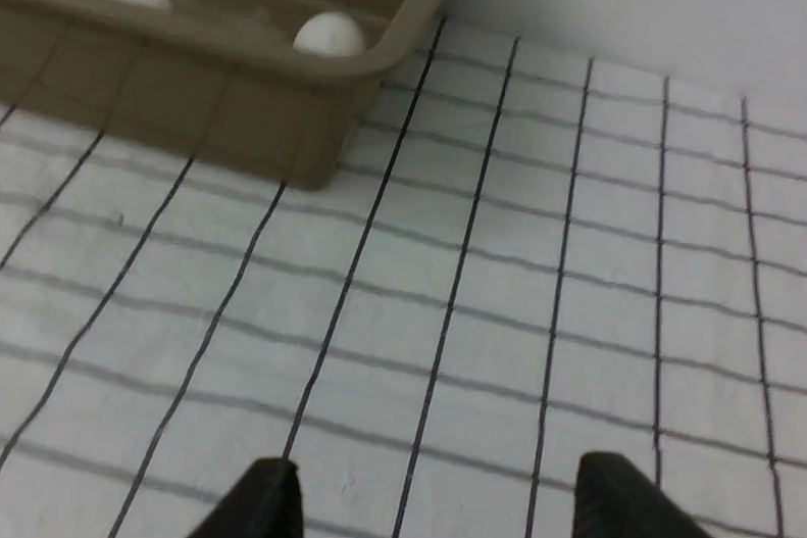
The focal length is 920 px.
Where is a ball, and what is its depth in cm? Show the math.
Position in the image: (330, 36)
Edges: (297, 34), (362, 34)
Span in pixels = 362 - 297 = 65 px
True span ≈ 3.5 cm
Distance from the camera = focal length * true span / span in pixels = 920 * 3.5 / 65 = 49.5 cm
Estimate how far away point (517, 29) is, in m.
0.585
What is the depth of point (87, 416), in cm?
35.1
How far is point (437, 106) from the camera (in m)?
0.526
